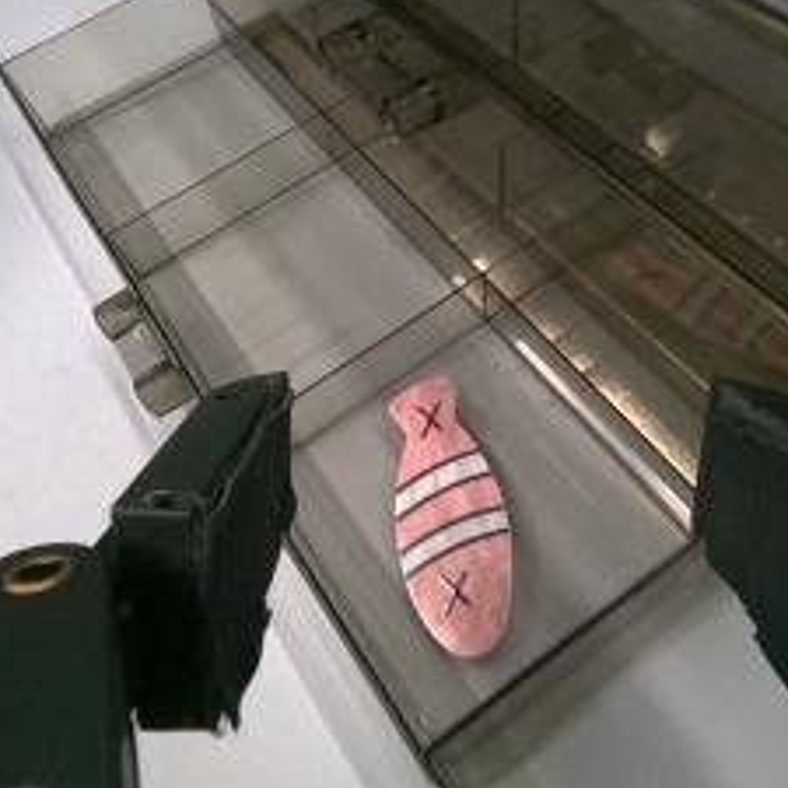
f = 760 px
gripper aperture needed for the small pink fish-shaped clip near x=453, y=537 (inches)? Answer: About 0.9 in, judging by the image.
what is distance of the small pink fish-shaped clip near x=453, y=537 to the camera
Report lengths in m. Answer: About 0.155 m.
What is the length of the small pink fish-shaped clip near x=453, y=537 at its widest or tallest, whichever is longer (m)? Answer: around 0.058 m
